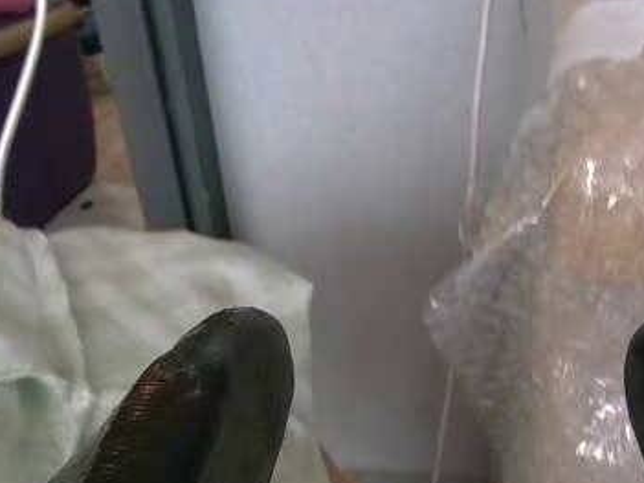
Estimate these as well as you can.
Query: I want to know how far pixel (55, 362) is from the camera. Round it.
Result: about 25 centimetres
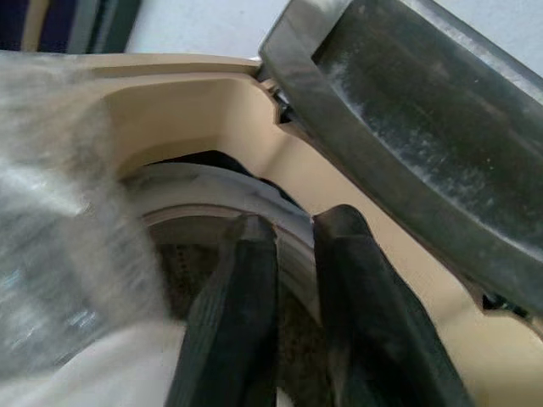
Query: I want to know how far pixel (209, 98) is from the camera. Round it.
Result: about 34 centimetres
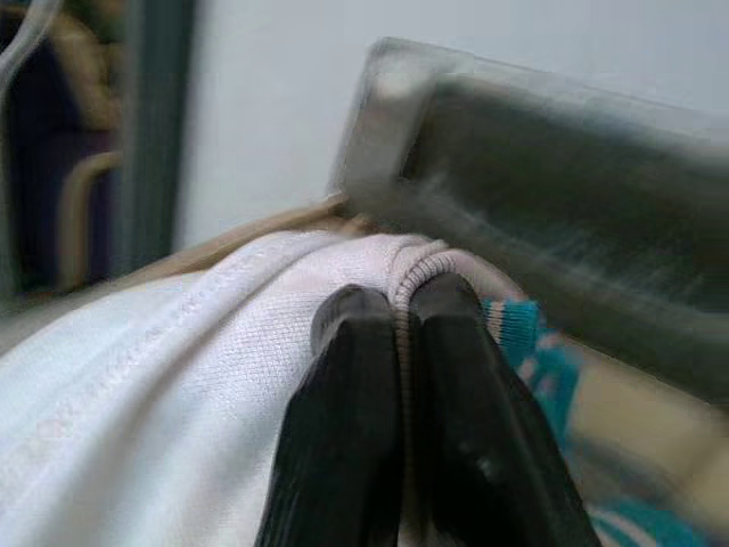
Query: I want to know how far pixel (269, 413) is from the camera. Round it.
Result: about 9 centimetres
